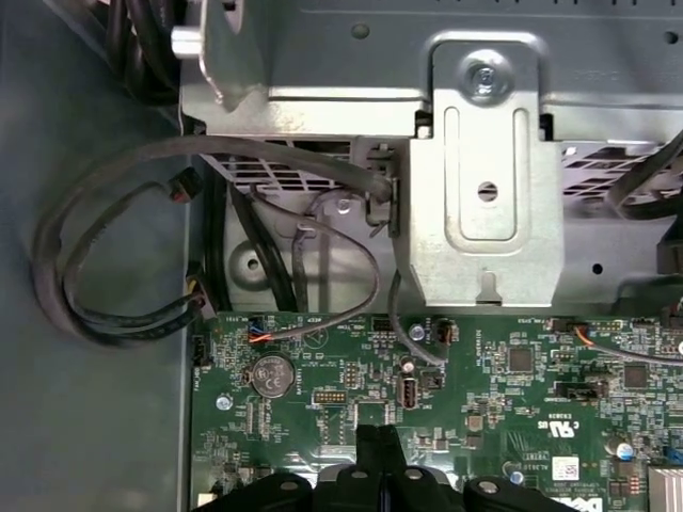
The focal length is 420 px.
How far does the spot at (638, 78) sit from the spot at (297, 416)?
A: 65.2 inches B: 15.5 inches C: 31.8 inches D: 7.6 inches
D
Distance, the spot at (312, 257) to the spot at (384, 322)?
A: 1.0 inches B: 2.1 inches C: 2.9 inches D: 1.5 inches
B
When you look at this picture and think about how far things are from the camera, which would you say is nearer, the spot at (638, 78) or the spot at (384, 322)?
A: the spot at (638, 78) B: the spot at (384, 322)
A
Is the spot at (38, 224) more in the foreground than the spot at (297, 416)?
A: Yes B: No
A
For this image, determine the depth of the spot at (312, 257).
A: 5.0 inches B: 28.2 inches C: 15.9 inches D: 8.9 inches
D
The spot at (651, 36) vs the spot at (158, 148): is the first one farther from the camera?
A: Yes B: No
A
